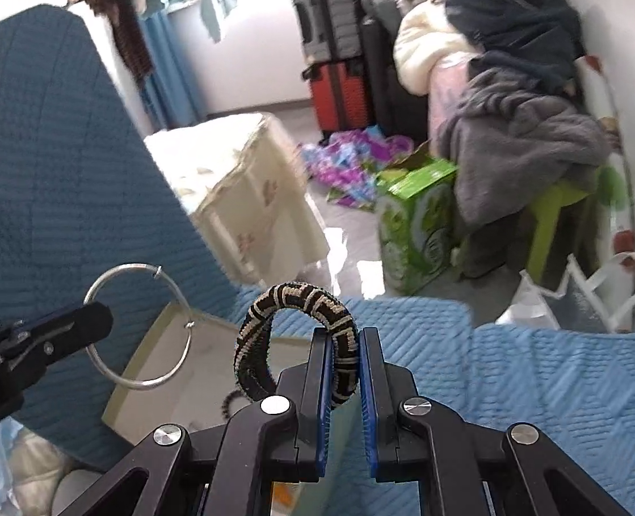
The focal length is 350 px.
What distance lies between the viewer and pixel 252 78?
2.07 m

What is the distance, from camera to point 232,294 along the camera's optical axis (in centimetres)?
53.3

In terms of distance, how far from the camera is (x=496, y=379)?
0.35 meters

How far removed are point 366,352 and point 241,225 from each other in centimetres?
55.6

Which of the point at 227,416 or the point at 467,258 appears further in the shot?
the point at 467,258

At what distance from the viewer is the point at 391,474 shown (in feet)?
0.22

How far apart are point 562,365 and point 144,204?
54.1 centimetres

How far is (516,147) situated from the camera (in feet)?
1.74

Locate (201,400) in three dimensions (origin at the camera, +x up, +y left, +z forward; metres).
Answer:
(-0.188, 0.155, 0.417)

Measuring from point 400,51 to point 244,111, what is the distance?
1.50m

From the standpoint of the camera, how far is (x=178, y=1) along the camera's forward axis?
139.2 centimetres

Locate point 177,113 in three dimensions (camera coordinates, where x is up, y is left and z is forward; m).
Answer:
(0.972, 0.968, 2.098)

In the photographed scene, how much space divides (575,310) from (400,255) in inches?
17.44

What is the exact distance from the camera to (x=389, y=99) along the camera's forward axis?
1.29m

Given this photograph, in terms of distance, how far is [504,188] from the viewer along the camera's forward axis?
565 millimetres

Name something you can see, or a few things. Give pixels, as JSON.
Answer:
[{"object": "full ring", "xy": [139, 326]}, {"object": "black-and-cream woven bangle", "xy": [287, 323]}]

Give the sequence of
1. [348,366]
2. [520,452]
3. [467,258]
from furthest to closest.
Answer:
[467,258] → [348,366] → [520,452]

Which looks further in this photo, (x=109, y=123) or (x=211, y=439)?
(x=109, y=123)
